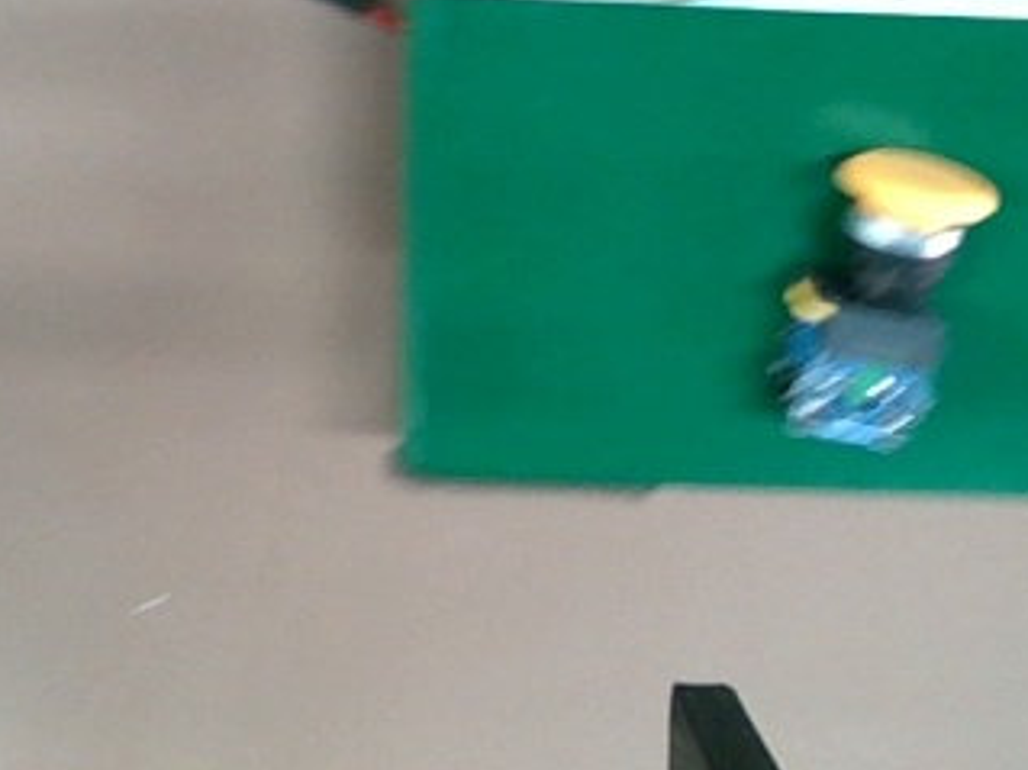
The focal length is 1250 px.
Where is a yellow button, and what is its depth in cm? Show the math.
Position in the image: (926, 191)
Edge pixels: (847, 162), (987, 218)
Size in the image = √((987 - 847)² + (218 - 162)²) = 151 px
Physical size ≈ 4.1 cm
Depth = focal length × physical size / size in the image = 1250 × 4.1 / 151 = 33.9 cm
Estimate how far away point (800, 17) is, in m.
0.335
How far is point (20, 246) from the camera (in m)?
0.444
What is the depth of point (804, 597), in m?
0.478
